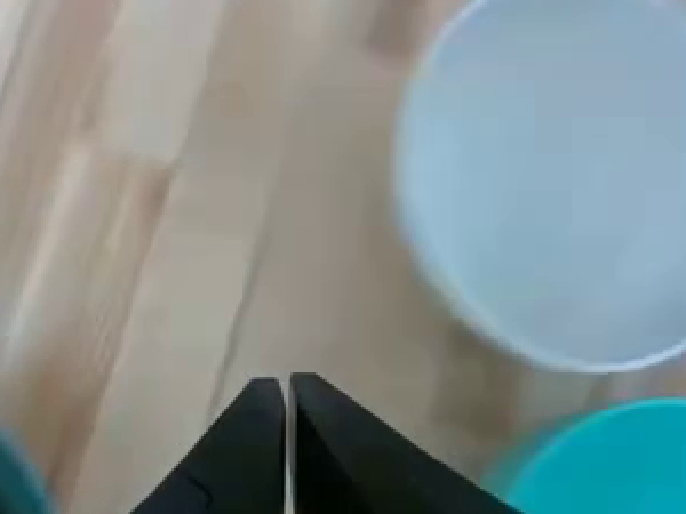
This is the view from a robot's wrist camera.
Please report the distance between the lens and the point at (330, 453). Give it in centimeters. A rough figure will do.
8 cm.
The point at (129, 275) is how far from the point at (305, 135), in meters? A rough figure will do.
0.10 m.
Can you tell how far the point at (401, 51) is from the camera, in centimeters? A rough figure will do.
35 cm.
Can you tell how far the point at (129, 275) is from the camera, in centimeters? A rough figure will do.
30 cm.
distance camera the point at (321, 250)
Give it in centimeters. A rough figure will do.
33 cm.
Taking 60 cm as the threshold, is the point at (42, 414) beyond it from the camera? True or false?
False.
